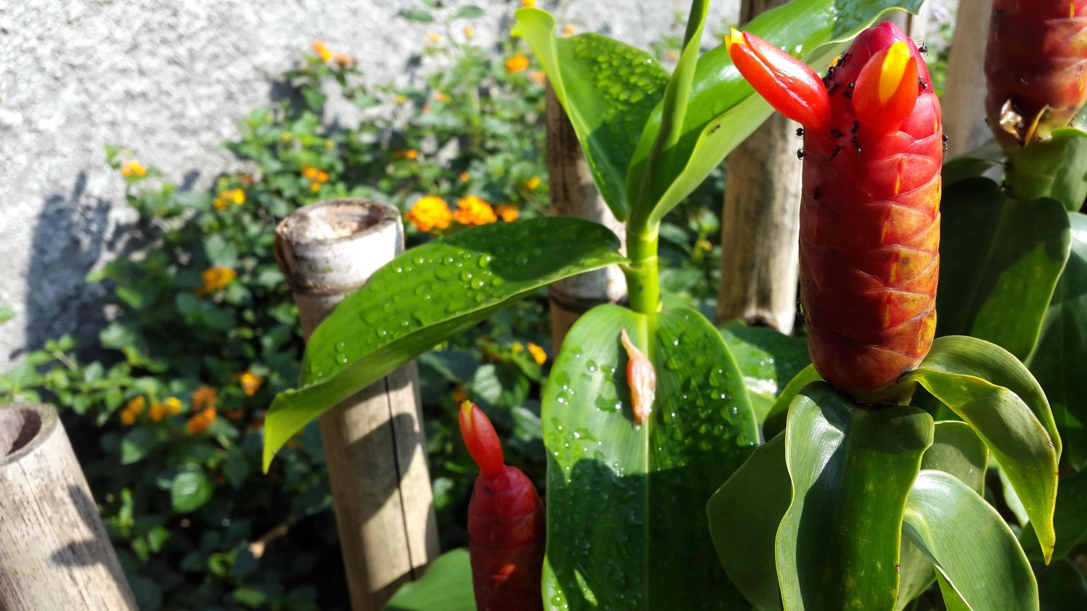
Depth reading at point 597,386?
A: 75.9 inches
B: 8.4 inches
C: 36.4 inches
D: 17.5 inches
D
Please identify which of the green plant stem seen at 643,270 and the red ginger flower seen at 861,201 is nearest the camera.
A: the green plant stem
B: the red ginger flower
B
Depth estimate for the green leaf with water droplet seen at 430,305, please.
A: 17.5 inches
B: 26.9 inches
C: 41.5 inches
D: 11.4 inches
A
I need to know: is point 856,436 nearer the camera than point 879,95 is?
A: Yes
B: No
B
